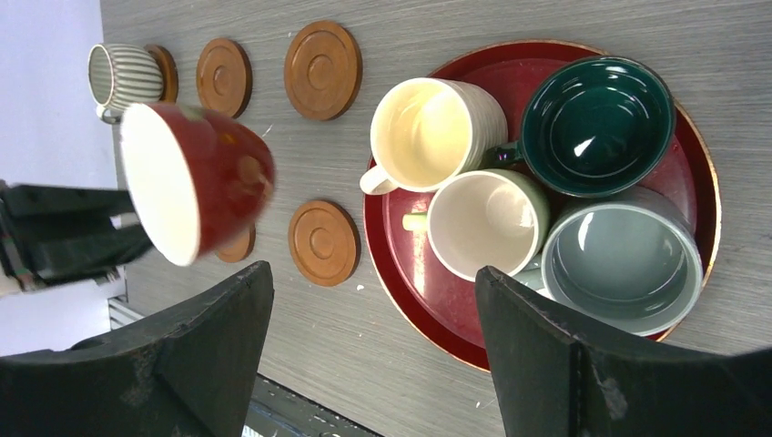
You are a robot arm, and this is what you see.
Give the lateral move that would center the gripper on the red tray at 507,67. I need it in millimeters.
right by 117
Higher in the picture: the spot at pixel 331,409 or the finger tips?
the finger tips
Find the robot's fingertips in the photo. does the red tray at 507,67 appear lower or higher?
higher
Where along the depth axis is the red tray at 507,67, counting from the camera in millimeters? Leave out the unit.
351
